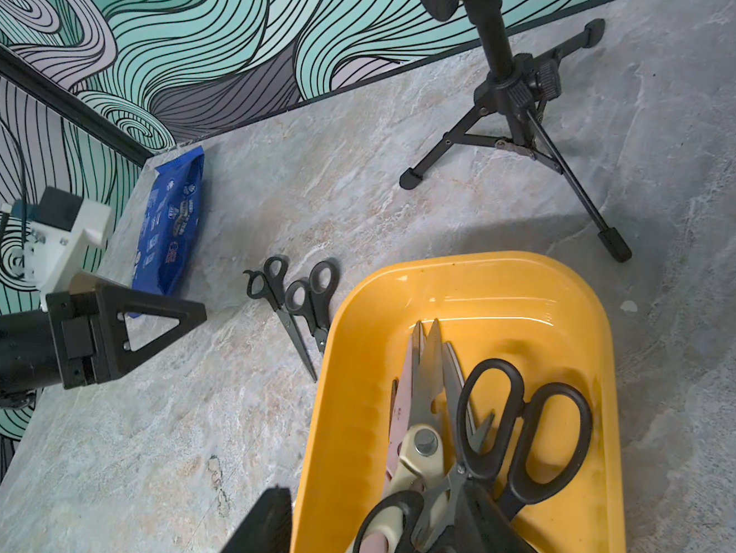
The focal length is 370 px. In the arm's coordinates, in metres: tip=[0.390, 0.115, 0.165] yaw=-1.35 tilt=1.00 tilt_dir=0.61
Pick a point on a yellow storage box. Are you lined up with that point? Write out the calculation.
Yellow storage box: at (504, 310)
Where the gripper would land if lowered vertically: (502, 491)
Offset right in the picture ≈ 0.015 m
Offset up in the picture ≈ 0.101 m
Picture right, in the arm's axes = (cos(yaw), sin(yaw)) = (cos(-1.35), sin(-1.35)) = (0.219, -0.976)
Picture up, in the arm's axes = (-sin(yaw), cos(yaw)) = (0.976, 0.219)
Move = offset right * picture right + offset up * picture up = 0.015 * (0.219, -0.976) + 0.101 * (0.976, 0.219) = (0.102, 0.007) m
New position = tip + move = (0.390, 0.115) + (0.102, 0.007) = (0.492, 0.122) m
Distance to move = sqrt(0.102^2 + 0.007^2) = 0.102 m
Lined up (within 0.02 m)? 0.102 >= 0.02, so no
